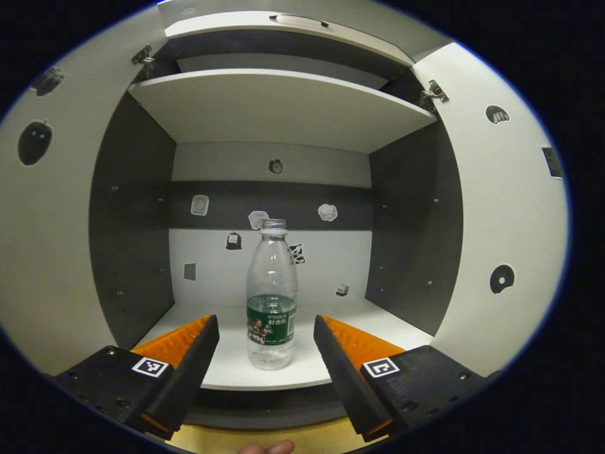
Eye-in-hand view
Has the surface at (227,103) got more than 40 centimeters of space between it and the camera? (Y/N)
N

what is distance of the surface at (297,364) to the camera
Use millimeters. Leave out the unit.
223

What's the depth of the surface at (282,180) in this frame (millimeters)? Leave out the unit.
434

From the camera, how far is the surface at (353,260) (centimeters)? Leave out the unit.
48.3

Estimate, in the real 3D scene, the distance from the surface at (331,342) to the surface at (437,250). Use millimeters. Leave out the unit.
283

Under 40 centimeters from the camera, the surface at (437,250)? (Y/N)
Y

